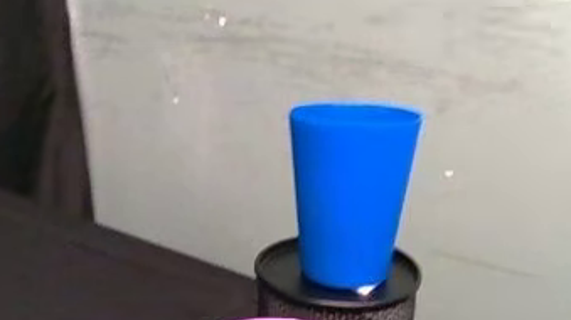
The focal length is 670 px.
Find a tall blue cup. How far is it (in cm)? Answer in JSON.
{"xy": [352, 149], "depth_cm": 29.1}
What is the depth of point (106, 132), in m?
1.068
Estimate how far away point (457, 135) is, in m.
0.686
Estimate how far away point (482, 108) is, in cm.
66.2
